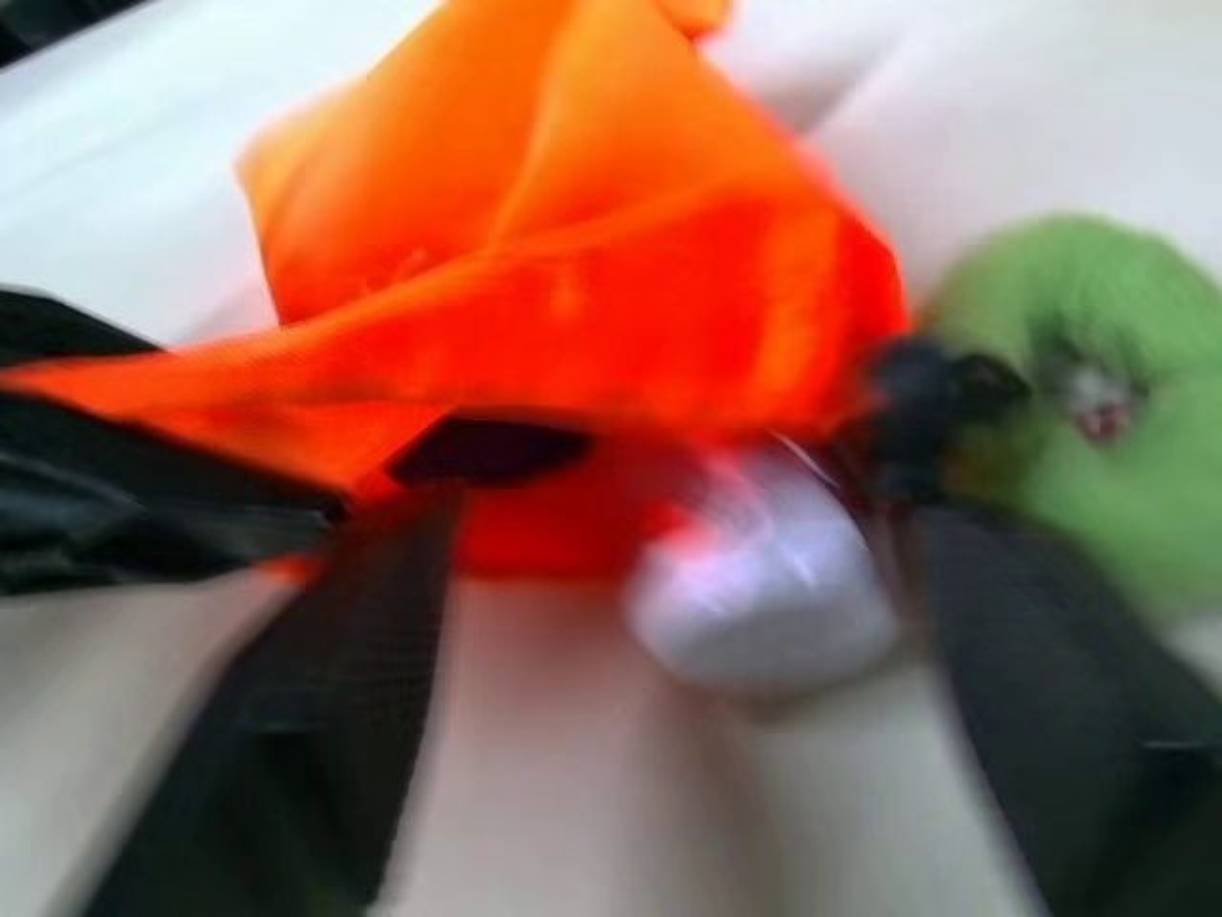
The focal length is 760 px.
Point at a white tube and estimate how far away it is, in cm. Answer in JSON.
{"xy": [764, 583], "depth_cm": 9.5}
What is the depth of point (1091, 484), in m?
0.094
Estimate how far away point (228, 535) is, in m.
0.086
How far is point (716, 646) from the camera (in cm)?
9.9
